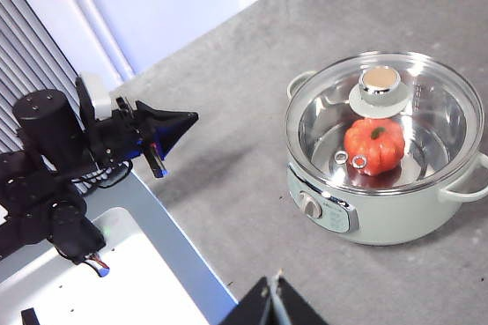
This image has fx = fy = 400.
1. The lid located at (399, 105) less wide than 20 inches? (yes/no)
Yes
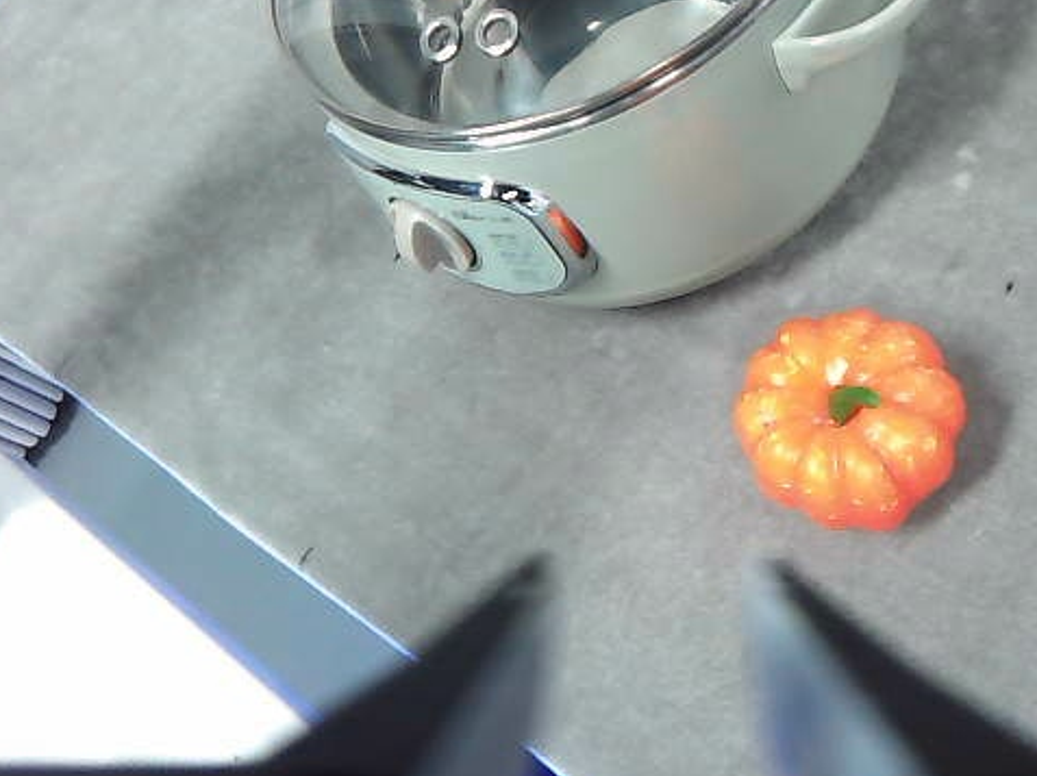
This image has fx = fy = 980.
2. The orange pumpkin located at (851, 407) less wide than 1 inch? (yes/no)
No
